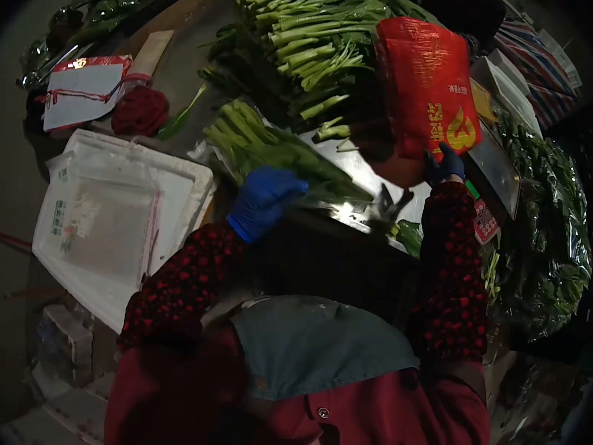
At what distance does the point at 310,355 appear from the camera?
0.20 m

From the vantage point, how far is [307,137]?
54.9 centimetres

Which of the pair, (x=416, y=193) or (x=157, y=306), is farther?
(x=416, y=193)

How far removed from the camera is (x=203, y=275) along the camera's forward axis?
29.4 centimetres

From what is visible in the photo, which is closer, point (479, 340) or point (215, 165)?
point (479, 340)

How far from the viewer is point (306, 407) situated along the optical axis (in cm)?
14.6

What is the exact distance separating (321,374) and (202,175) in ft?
1.46

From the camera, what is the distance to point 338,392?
0.16 m

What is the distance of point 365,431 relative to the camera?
119mm

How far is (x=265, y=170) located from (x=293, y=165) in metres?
0.05

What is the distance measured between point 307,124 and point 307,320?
1.547ft

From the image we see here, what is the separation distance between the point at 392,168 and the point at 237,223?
0.49 meters

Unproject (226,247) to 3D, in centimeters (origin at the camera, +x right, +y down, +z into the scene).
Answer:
(-10.0, 3.5, 31.6)

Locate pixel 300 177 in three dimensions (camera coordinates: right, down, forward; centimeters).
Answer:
(0.7, -7.5, 37.5)

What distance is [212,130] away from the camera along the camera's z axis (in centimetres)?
49.4

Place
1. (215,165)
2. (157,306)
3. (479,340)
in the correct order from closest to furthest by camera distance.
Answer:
(479,340) → (157,306) → (215,165)

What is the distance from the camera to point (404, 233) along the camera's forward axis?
1.682ft

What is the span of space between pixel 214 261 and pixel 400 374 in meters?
0.27

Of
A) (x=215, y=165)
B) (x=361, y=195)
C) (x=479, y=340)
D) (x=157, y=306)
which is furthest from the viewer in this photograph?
(x=215, y=165)

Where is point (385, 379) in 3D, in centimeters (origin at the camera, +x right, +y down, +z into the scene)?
(8.6, 14.7, 16.6)

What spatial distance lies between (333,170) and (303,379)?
0.34 metres

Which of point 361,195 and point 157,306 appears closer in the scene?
point 157,306

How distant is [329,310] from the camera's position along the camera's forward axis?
306mm
